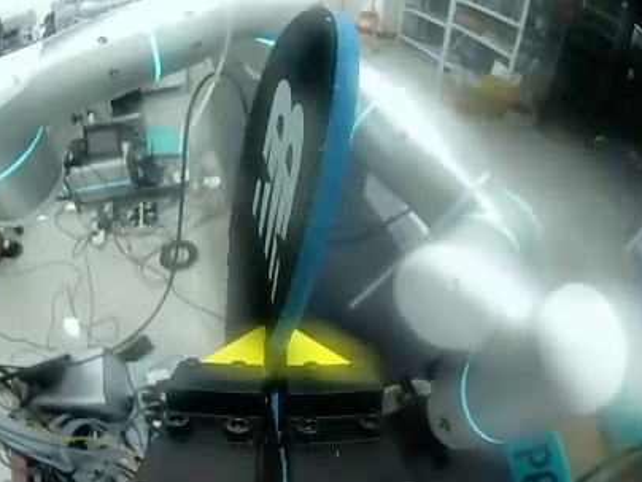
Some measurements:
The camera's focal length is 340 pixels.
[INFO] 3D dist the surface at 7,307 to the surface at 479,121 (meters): 4.177
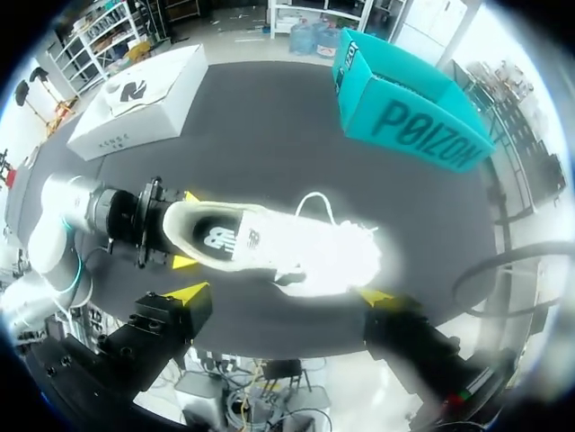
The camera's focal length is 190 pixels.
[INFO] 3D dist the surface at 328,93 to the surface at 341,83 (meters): 0.054
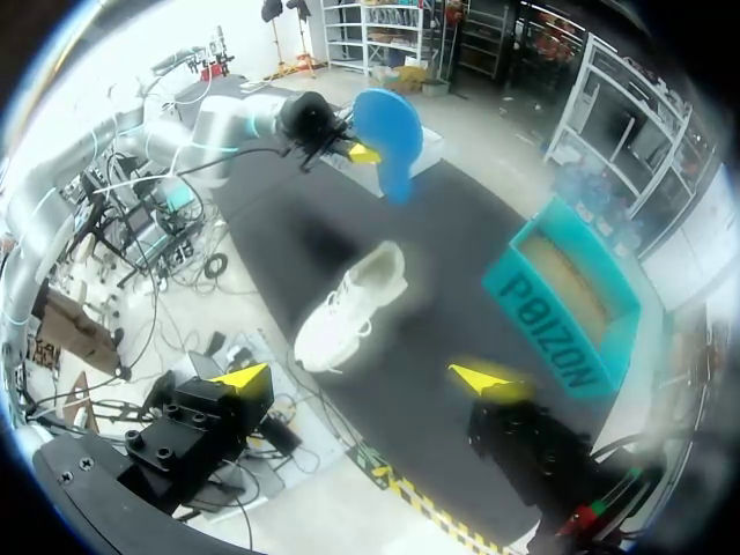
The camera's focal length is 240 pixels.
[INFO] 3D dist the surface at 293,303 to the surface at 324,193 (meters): 0.334
